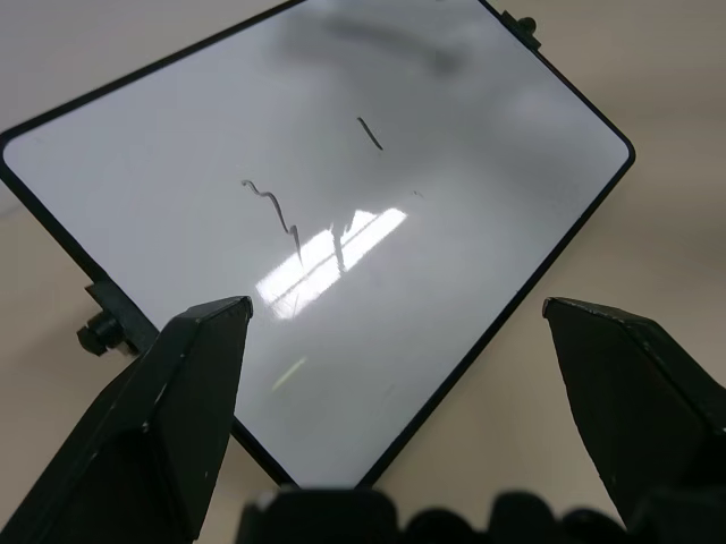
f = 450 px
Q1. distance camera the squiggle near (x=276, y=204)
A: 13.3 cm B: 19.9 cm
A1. B: 19.9 cm

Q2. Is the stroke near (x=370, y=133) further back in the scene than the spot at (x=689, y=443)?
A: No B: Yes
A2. B: Yes

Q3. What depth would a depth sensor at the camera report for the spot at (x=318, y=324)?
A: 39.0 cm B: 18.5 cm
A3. B: 18.5 cm

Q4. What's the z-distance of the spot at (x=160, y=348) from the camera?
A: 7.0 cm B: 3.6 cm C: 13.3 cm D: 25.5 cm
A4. A: 7.0 cm

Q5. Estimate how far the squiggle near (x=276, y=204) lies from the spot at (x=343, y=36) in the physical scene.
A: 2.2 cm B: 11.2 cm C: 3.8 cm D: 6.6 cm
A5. B: 11.2 cm

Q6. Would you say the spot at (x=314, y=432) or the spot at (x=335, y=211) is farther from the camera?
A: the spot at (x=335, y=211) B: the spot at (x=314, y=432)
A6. A: the spot at (x=335, y=211)

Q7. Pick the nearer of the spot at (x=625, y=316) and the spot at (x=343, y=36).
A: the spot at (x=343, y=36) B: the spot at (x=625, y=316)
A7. B: the spot at (x=625, y=316)

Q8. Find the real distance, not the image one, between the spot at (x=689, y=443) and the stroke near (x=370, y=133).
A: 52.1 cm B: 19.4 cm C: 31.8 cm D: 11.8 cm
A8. B: 19.4 cm

